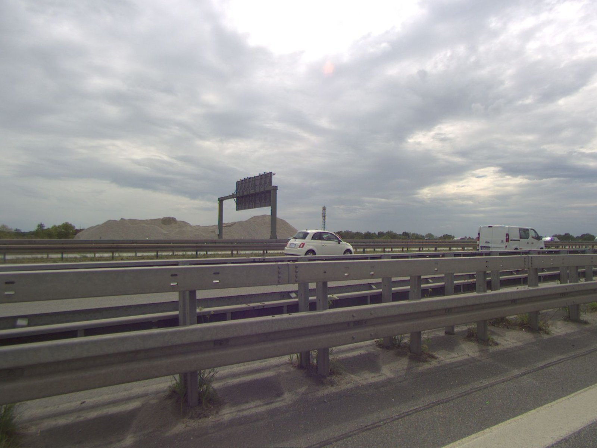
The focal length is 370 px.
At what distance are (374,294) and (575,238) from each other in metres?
52.7

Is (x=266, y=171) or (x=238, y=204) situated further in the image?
(x=238, y=204)

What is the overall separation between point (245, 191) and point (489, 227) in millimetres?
33876

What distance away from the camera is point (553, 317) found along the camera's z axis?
21.9 feet

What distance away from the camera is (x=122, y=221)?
7612 cm

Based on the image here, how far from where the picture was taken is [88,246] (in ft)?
52.8

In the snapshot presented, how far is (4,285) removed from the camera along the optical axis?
877 centimetres

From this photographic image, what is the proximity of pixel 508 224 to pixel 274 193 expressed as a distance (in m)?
27.3

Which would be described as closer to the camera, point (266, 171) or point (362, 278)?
point (362, 278)

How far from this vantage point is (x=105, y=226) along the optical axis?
73.5 meters

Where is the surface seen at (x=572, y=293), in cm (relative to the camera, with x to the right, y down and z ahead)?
(423, 103, 577)

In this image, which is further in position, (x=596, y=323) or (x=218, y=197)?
(x=218, y=197)

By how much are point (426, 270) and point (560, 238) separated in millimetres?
49129

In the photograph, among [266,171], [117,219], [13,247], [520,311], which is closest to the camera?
[520,311]

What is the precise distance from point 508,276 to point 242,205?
4592 cm

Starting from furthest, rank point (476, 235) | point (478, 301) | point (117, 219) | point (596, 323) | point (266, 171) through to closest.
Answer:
point (117, 219) > point (266, 171) > point (476, 235) > point (596, 323) > point (478, 301)

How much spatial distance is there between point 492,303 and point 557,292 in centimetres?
164

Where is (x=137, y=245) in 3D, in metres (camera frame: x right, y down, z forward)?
(-7.68, 0.99, 17.27)

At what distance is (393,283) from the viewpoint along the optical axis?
18.2ft

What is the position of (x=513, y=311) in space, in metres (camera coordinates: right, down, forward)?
(2.76, 1.08, 4.80)

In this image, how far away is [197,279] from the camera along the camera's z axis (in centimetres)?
284

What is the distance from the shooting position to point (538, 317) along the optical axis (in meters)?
6.58

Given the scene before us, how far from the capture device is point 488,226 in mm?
20543
